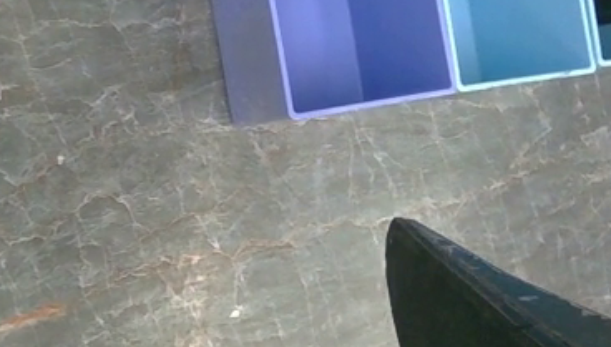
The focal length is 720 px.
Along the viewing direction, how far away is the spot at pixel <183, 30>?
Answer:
12.8 inches
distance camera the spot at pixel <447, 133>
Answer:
15.3 inches
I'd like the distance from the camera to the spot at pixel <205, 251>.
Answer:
12.9 inches
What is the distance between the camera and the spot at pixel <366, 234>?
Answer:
14.4 inches
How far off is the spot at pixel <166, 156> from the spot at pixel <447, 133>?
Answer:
5.9 inches
